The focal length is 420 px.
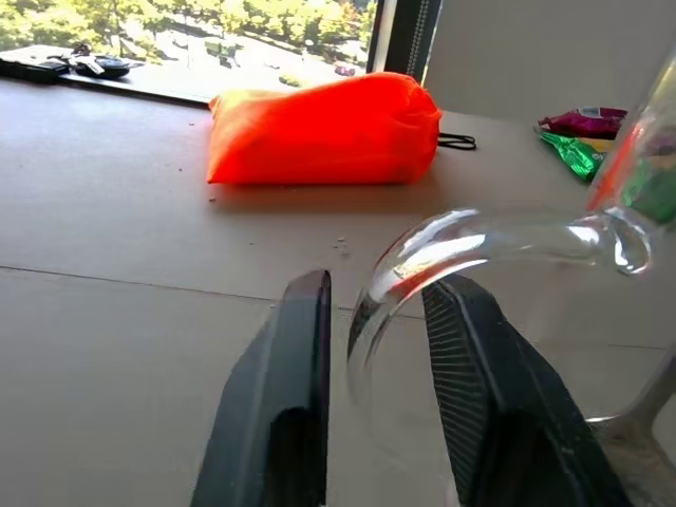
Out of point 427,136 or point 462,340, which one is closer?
point 462,340

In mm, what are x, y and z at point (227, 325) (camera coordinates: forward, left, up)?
(168, 45, -29)

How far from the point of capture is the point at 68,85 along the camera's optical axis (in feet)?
1.35

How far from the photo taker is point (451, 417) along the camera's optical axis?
7.3cm

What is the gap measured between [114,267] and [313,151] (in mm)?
140

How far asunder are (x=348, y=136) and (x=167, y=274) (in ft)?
0.49

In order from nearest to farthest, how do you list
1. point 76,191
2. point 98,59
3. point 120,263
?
point 120,263 < point 76,191 < point 98,59

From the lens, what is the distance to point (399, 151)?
291mm

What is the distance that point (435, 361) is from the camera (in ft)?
0.28

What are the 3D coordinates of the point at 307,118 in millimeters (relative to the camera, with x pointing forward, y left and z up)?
(274, 20, 90)

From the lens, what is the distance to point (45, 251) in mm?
191

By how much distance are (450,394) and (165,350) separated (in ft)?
0.38

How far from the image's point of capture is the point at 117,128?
33.9 centimetres

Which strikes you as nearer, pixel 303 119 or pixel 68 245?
pixel 68 245

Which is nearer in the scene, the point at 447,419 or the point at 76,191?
the point at 447,419

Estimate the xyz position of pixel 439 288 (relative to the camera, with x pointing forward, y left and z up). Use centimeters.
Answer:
(8.5, -2.1, -0.7)

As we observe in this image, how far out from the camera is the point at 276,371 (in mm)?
63

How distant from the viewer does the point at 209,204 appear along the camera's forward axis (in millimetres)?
252

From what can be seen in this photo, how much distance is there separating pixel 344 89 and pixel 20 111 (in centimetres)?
27.4

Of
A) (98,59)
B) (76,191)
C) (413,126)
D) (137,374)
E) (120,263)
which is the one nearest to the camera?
(137,374)

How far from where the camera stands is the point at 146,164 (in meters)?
0.29

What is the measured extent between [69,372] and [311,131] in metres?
0.19

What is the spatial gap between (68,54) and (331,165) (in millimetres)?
370
